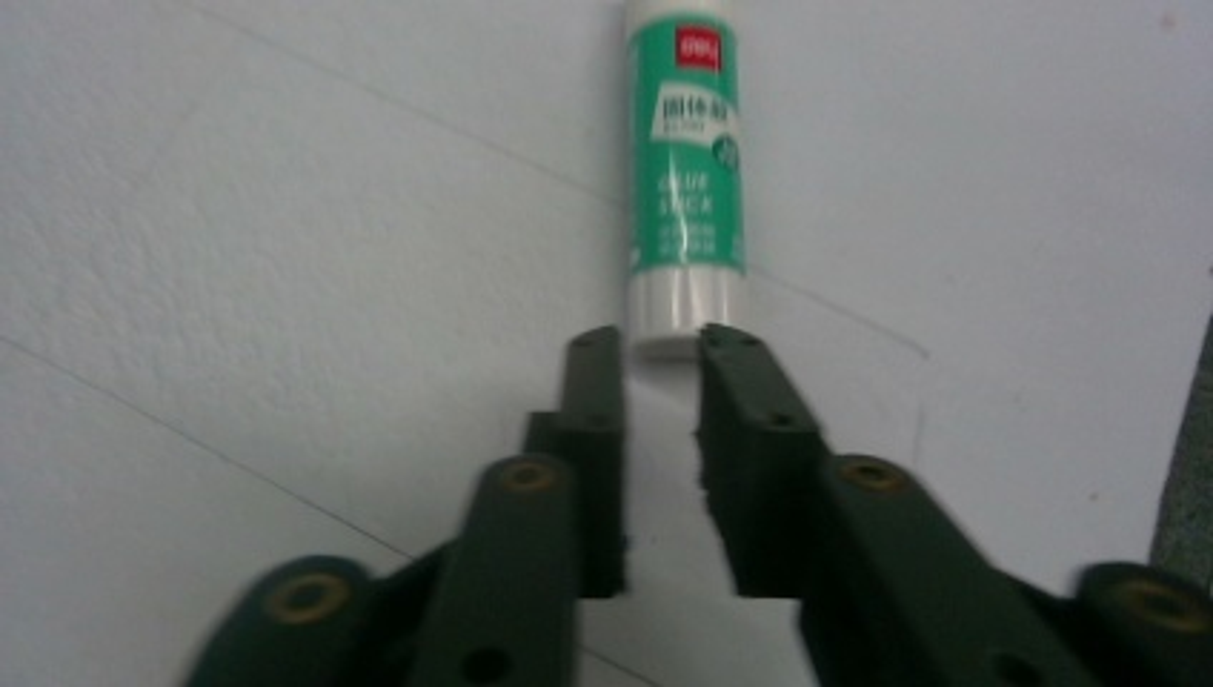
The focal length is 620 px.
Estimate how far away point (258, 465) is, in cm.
13.8
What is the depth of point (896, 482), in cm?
7.0
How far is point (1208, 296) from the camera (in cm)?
15.2
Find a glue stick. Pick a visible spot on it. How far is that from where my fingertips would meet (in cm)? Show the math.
Where the fingertips would meet: at (654, 379), depth ≈ 11.2 cm
Glue stick: at (688, 241), depth ≈ 12.7 cm
Forward = object depth - fingertip depth = 12.7 - 11.2 = 1.5 cm
Right of the fingertips ≈ 0.8 cm
Down from the fingertips ≈ -2.7 cm
Straight-line distance = √(forward² + right² + down²) = √(1.5² + 0.8² + (-2.7)²) = 3.2 cm
